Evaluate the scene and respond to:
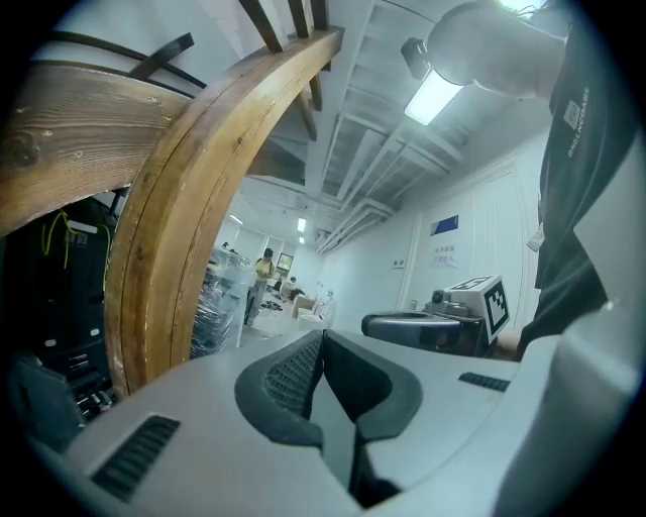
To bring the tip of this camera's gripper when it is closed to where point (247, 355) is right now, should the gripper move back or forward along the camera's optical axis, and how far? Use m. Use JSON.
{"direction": "back", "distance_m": 0.045}

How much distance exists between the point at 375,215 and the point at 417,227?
1021 mm

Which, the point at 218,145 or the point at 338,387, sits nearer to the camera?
the point at 338,387

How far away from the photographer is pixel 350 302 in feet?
8.482

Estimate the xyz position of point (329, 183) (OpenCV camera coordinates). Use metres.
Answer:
(0.103, -1.241, 2.451)

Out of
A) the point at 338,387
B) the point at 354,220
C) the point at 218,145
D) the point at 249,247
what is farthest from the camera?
the point at 249,247

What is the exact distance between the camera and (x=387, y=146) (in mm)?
1105

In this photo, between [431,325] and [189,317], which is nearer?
[431,325]

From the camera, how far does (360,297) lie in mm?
2279

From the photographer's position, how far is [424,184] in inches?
57.63

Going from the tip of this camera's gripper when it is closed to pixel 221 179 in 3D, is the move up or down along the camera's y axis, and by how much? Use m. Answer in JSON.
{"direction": "up", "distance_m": 0.211}

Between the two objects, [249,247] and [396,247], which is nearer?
[396,247]

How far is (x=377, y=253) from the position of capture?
7.215 feet

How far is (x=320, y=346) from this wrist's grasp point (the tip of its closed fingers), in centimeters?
1.9

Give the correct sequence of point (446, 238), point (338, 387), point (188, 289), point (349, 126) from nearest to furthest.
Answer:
point (338, 387), point (188, 289), point (446, 238), point (349, 126)

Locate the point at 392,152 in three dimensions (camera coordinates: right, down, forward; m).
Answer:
(0.668, -1.004, 1.245)

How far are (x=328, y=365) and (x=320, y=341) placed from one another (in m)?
0.020

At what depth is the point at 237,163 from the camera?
289 mm

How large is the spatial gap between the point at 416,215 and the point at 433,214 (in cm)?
25.5

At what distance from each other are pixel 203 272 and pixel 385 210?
2.226 meters

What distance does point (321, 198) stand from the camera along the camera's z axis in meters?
2.552

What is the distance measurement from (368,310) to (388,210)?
142.2 cm

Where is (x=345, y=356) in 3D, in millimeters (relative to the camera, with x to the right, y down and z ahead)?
(13, 60, 80)

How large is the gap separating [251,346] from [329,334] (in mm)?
51

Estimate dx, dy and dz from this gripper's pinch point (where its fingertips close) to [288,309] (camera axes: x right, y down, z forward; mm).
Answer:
(-1018, 1486, 4048)

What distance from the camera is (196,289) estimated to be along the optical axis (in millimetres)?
282

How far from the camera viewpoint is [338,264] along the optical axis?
379.7 centimetres
